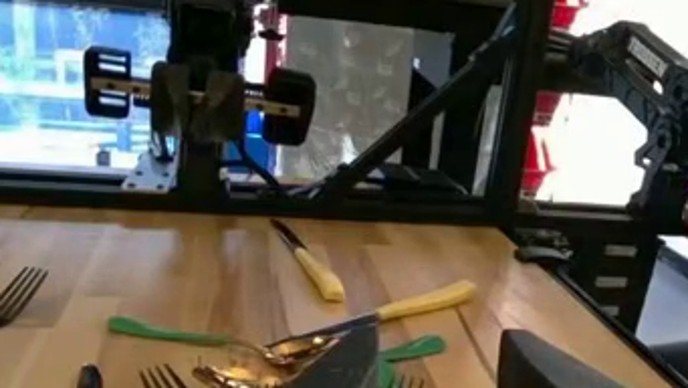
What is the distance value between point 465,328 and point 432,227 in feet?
0.838

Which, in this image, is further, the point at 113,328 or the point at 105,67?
the point at 105,67

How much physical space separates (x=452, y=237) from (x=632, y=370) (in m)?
0.297

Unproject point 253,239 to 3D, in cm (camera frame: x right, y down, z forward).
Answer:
(-9.3, 4.8, 68.4)

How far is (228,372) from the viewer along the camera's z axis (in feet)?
1.411

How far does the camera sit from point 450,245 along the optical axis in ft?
2.368

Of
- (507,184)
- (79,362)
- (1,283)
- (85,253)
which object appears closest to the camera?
(79,362)

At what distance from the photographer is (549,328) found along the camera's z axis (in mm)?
545

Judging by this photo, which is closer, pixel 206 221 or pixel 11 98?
pixel 206 221

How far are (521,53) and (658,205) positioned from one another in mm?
288

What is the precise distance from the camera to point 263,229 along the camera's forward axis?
714 mm

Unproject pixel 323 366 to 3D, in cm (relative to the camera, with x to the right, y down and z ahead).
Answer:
(-0.3, 2.3, 8.6)

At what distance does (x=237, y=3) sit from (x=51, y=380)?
1.109ft

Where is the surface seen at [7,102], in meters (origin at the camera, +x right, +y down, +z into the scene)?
(-1.460, -0.392, 2.949)

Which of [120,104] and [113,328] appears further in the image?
[120,104]

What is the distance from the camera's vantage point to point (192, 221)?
2.344ft

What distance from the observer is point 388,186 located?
858mm

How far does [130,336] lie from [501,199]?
1.588 feet

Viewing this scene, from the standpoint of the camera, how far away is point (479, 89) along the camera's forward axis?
0.823m

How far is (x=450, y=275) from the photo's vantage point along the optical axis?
63.8 cm

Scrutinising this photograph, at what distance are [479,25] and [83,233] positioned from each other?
0.666 metres

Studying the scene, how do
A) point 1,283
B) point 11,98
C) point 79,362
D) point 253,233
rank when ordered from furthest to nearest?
point 11,98
point 253,233
point 1,283
point 79,362

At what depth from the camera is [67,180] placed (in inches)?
30.54
